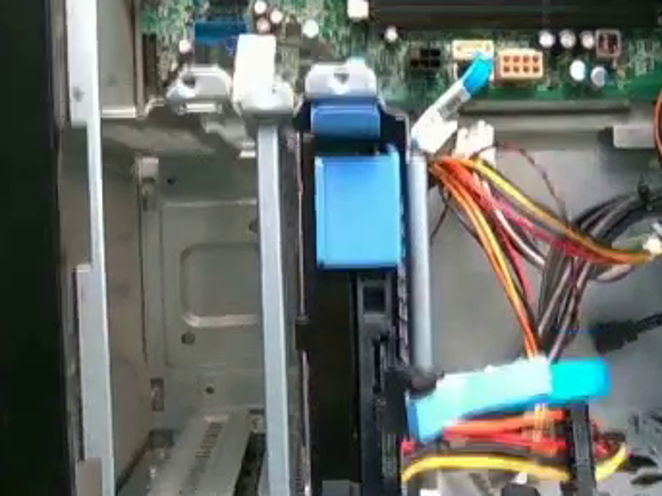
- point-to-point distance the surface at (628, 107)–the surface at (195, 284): 209 mm
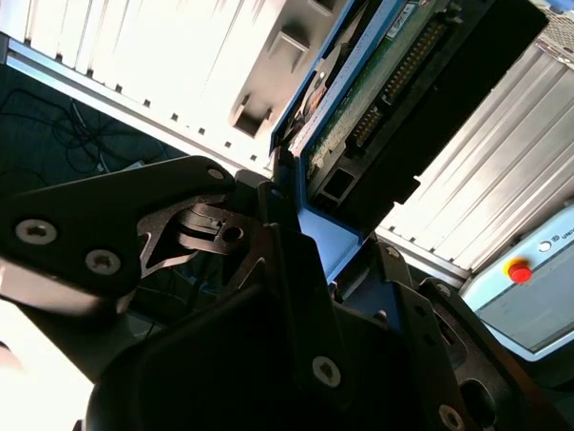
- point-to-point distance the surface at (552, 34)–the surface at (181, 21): 396 mm
